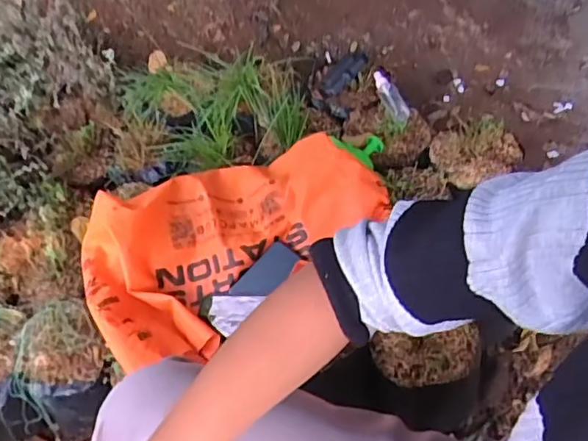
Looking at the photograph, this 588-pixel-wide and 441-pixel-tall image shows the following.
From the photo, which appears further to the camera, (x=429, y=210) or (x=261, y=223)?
(x=261, y=223)

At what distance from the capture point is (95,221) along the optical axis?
0.81 m

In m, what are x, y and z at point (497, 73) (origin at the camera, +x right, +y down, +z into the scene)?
(0.451, -0.325, 1.251)

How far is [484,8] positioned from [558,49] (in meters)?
0.22

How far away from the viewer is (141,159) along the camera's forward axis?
3.390 feet

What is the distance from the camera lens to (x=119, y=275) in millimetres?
803

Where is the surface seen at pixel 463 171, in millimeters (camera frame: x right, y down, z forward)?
(265, -76, 884)

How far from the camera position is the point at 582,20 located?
128.4 centimetres

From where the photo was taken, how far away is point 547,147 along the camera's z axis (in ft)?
3.61

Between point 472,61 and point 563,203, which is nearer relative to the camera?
point 563,203

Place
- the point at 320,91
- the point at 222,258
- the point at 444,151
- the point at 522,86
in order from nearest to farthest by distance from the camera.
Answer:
the point at 222,258 < the point at 444,151 < the point at 320,91 < the point at 522,86

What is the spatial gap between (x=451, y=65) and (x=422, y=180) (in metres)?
0.53

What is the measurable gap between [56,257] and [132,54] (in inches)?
25.17

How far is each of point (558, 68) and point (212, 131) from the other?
769 millimetres

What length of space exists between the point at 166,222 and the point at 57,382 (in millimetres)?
263

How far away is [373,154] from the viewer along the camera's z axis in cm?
93.8

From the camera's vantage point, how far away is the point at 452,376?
2.292 feet

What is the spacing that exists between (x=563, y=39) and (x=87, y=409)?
47.65 inches

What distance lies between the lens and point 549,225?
0.29 m

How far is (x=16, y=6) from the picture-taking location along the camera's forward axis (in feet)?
3.89

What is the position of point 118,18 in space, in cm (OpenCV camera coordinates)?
(-41.3, -47.8, 136.4)

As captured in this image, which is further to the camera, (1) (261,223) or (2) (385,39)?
(2) (385,39)

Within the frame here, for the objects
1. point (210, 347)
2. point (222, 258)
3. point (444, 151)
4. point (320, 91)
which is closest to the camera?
point (210, 347)
